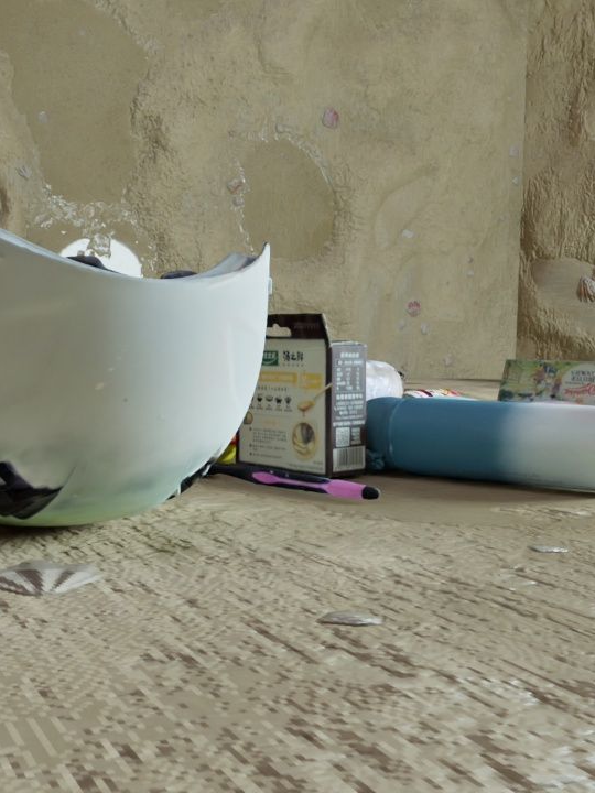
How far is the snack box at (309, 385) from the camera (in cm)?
81.0
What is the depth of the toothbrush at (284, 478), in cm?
72.2
